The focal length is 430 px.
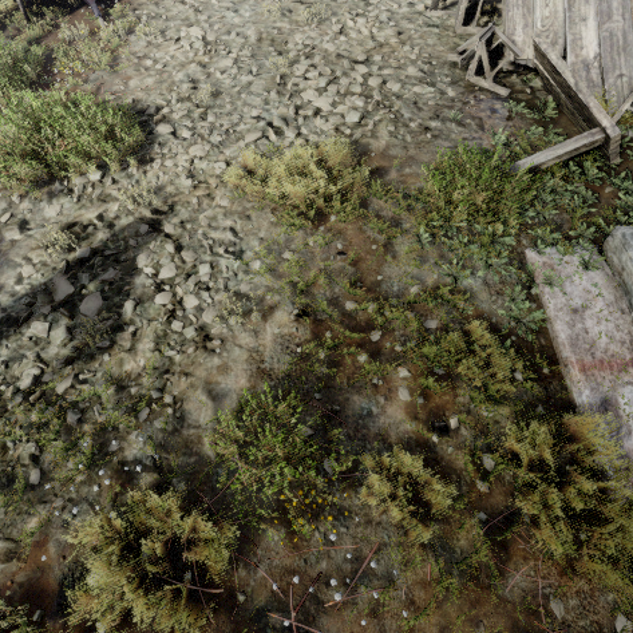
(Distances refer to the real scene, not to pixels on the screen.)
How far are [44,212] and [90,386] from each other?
2484mm

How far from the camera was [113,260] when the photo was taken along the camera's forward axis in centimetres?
449

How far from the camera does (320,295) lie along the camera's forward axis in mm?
4255

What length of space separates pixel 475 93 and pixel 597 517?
5231mm

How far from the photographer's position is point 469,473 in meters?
3.55

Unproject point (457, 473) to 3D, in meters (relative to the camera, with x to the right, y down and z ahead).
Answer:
(1.11, 1.25, 3.56)

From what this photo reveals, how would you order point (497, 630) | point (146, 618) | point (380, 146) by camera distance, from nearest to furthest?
point (146, 618)
point (497, 630)
point (380, 146)

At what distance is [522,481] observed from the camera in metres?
3.42

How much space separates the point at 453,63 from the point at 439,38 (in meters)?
0.74

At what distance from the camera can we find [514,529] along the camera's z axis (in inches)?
137

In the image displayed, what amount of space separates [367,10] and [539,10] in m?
2.74

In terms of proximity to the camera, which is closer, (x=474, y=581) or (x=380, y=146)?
(x=474, y=581)

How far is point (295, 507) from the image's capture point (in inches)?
128

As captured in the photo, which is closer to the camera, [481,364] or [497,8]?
[481,364]

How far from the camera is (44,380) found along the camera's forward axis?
12.4 ft

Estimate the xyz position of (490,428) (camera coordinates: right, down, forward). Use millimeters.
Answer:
(1438, 931, 3715)

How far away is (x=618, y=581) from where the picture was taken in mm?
3162

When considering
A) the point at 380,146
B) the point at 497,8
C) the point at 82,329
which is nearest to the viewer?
the point at 82,329

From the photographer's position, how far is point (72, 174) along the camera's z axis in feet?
16.5

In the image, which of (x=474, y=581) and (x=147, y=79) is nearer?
(x=474, y=581)

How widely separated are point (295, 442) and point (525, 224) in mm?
3376

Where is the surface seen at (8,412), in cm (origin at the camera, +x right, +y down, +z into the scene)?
(-271, 84, 363)

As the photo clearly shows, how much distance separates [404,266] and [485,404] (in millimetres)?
1524
